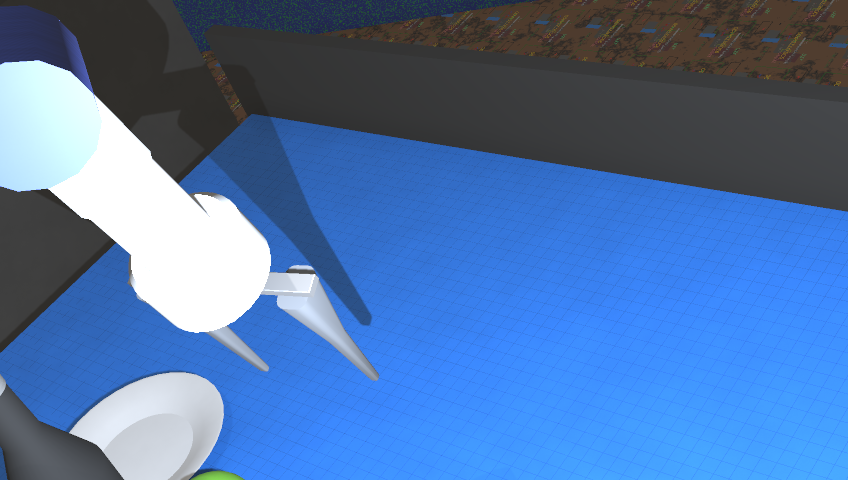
Which of the point at [238, 217] and the point at [120, 112] is the camera farther from? Answer: the point at [120, 112]
please estimate depth for the point at [135, 472]
(in meters) Answer: about 1.22 m
Which sits closer to the camera, the point at [581, 129] or the point at [605, 27], in this frame? Answer: the point at [581, 129]
